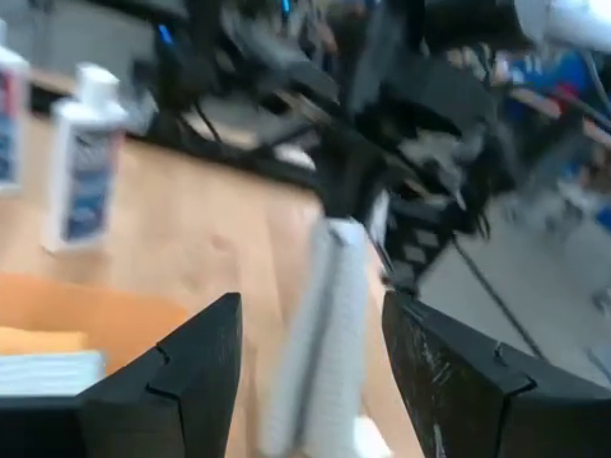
Would the workstation be cut away before the middle if you cropped the photo bit by bit from its right side? no
Suppose the small white blue-labelled bottle located at [88, 115] and the workstation swapped positions. From the camera's view, which side of the workstation would the small white blue-labelled bottle located at [88, 115] sit on, right or left? right
If the arm reached for the image centre instead of the small white blue-labelled bottle located at [88, 115], which way would it need to shift to reach the small white blue-labelled bottle located at [88, 115], right or left? left
Sliding a ruler held flat across the picture from its bottom edge upward, which of the small white blue-labelled bottle located at [88, 115] or the workstation does the ruler reach first? the workstation
